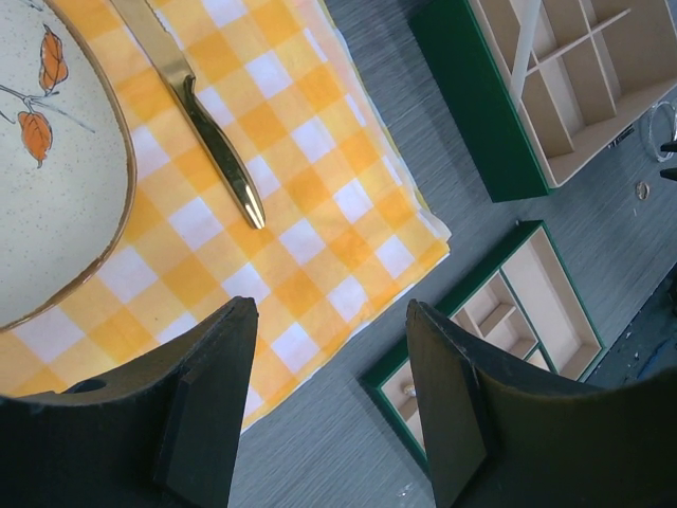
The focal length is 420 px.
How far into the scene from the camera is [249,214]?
10.76 inches

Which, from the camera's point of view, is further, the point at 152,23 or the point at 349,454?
the point at 349,454

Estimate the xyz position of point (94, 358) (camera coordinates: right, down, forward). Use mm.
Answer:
(-141, 59, 237)

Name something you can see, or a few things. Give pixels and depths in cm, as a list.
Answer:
- plate (53,180): 22.2 cm

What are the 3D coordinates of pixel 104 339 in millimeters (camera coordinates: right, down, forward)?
(-136, 48, 239)

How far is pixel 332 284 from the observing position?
0.294 meters

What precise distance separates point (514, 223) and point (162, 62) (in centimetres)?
31.5

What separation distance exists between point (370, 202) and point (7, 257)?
0.223 meters

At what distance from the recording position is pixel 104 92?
21.9 cm

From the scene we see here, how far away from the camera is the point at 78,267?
8.52 inches

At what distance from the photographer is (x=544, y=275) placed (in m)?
0.395

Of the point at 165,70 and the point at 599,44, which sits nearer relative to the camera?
the point at 165,70

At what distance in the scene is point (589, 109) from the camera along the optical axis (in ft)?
1.336

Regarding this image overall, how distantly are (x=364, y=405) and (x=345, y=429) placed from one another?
0.073 feet

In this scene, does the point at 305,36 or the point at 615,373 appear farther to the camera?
the point at 615,373

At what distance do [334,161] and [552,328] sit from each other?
0.893ft

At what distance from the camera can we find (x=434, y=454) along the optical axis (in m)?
0.110

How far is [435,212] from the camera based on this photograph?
34.6cm
